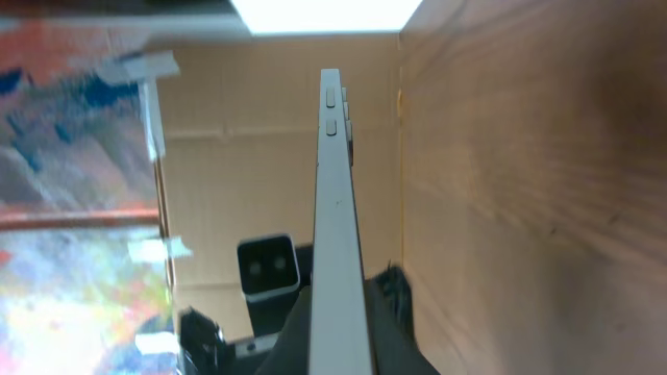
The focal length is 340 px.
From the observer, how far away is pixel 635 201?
0.693ft

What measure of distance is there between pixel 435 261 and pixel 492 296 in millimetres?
202

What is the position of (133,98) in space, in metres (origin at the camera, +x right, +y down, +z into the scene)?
(-0.480, -0.214, 0.820)

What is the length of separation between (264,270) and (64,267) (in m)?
0.91

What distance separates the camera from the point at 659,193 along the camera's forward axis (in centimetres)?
19.6

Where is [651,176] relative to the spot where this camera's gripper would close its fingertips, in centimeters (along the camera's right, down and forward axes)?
(19.2, -4.0, 10.5)

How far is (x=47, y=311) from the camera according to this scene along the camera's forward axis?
0.88 m

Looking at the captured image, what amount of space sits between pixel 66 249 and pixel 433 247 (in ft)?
2.96

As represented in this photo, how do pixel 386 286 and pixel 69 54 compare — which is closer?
pixel 386 286

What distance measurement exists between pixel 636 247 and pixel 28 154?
1.14 m

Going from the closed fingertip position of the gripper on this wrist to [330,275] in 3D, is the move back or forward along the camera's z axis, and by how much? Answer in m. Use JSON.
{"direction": "back", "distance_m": 0.022}

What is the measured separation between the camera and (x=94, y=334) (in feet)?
2.91

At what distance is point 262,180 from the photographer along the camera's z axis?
831 mm

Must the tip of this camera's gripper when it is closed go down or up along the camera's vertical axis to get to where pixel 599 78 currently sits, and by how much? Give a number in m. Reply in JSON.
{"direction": "up", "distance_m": 0.110}

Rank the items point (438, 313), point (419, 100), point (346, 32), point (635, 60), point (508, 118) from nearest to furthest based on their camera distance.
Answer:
point (635, 60)
point (508, 118)
point (438, 313)
point (419, 100)
point (346, 32)

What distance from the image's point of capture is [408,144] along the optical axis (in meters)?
0.75

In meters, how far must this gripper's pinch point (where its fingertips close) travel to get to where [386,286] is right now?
0.07

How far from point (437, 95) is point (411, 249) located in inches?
14.10

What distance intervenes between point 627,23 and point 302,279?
0.27 meters

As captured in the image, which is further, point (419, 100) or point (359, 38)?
point (359, 38)

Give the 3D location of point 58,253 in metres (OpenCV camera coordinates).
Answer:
(-0.700, 0.174, 0.863)

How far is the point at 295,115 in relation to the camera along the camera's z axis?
811 mm

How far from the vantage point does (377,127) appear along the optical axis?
2.655 ft

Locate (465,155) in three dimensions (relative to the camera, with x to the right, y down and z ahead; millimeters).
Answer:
(184, -41, 461)

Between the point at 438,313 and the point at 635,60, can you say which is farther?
the point at 438,313

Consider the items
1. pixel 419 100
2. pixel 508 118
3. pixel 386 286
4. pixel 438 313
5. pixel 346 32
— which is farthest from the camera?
pixel 346 32

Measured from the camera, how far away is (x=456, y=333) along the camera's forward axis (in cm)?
51.2
